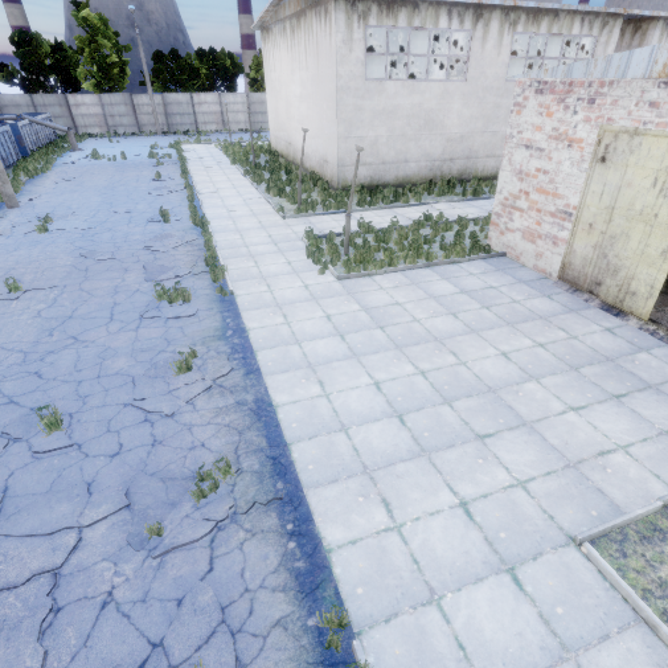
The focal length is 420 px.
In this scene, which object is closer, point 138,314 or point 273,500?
point 273,500

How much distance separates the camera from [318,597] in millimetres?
4695

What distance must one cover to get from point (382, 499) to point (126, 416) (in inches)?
186

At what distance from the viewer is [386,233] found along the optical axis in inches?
614

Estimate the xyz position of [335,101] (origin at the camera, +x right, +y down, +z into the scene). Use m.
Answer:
(0.12, -10.89, 20.57)

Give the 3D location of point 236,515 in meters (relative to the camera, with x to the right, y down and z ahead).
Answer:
(-1.32, 2.47, 5.68)

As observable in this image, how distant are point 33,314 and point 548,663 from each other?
1253cm

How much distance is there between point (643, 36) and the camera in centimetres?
2460

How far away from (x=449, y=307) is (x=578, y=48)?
2161 cm

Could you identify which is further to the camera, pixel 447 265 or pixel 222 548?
pixel 447 265

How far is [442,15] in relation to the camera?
20183 millimetres

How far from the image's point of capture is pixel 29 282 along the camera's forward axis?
12685 mm

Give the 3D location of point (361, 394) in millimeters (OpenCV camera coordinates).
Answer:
(539, 1164, 7885)

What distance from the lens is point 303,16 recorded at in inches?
895

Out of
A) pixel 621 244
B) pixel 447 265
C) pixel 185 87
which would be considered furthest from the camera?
pixel 185 87

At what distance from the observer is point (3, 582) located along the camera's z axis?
4.95 m

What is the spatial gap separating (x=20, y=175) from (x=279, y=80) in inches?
675

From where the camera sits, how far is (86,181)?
25.5 meters

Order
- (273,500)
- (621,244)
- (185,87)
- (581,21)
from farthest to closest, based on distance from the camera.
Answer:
(185,87) > (581,21) > (621,244) > (273,500)

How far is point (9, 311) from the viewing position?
11.2 meters

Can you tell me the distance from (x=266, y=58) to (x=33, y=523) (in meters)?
34.3

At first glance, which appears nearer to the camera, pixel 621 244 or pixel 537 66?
pixel 621 244

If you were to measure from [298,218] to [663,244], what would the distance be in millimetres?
13005
